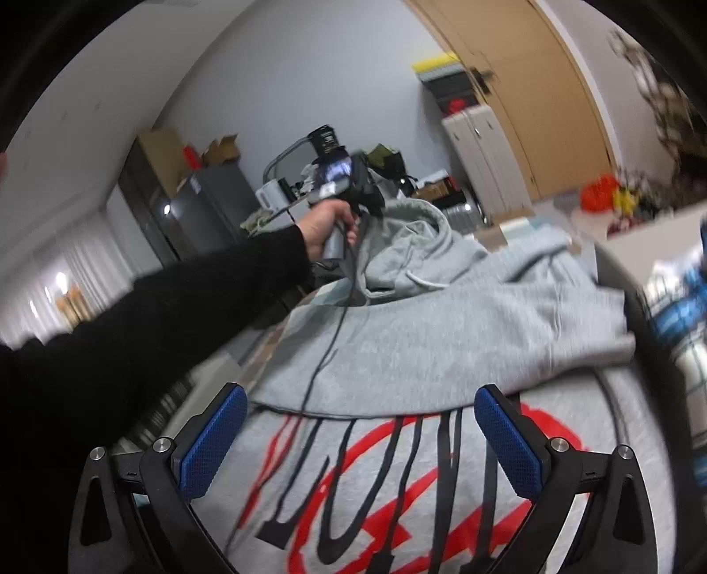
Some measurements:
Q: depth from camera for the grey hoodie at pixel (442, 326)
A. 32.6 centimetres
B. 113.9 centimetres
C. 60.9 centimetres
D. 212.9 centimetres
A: A
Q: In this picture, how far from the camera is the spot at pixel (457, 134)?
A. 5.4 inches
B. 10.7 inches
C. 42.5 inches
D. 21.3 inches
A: C
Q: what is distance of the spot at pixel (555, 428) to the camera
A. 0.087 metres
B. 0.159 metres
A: B
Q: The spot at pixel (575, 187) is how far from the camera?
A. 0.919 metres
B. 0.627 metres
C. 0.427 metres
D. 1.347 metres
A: D
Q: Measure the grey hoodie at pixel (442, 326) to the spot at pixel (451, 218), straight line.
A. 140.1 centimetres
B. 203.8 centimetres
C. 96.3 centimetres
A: C
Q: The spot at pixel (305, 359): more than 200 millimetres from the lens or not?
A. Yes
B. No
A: A
